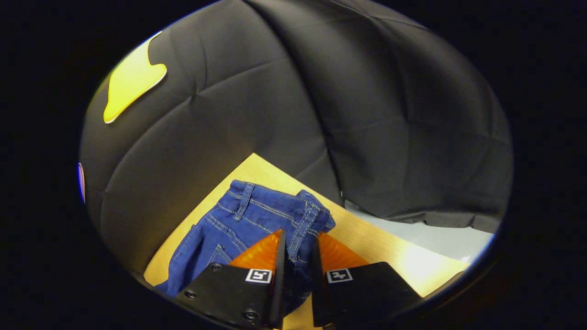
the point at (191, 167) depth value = 264 millimeters
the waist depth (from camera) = 152 millimeters
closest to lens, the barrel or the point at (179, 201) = Not in this picture
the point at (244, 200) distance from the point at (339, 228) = 129 millimeters
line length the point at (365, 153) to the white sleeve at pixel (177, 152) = Can't see any white sleeve
